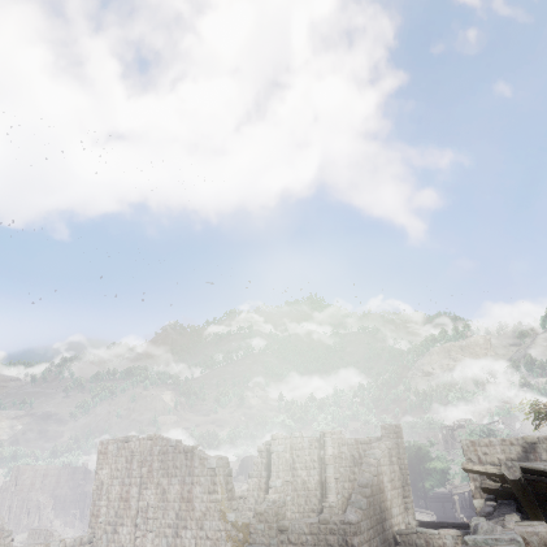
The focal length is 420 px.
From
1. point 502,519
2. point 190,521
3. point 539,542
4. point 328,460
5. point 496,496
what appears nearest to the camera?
point 539,542

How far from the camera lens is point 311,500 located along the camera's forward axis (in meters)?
33.2

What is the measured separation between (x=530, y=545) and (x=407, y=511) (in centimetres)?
2488

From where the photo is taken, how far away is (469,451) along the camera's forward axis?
24431 mm

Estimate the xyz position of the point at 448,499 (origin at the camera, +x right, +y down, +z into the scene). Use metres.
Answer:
(28.48, 36.70, 70.70)

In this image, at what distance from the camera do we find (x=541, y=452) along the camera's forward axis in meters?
22.8

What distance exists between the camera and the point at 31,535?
151ft

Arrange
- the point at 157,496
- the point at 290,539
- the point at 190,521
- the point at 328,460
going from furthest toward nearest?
1. the point at 328,460
2. the point at 157,496
3. the point at 190,521
4. the point at 290,539

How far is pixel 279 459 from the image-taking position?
3442 cm

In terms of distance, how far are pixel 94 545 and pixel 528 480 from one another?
31010 mm

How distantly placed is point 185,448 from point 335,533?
37.5 ft

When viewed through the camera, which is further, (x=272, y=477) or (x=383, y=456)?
(x=272, y=477)

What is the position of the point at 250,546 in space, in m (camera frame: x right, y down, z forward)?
(-1.26, 14.54, 23.40)

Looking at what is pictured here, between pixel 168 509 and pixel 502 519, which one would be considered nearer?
pixel 502 519

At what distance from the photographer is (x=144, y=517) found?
2875 cm

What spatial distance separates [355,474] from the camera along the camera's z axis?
32073 mm

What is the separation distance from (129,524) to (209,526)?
6970mm

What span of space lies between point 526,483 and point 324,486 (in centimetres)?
2592

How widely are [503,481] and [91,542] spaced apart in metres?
30.0

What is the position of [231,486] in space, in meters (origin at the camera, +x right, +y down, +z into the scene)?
(-2.77, 14.15, 28.82)

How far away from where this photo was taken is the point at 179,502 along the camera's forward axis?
28204 mm

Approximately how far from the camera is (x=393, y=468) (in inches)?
1153

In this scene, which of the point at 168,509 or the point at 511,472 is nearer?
the point at 511,472
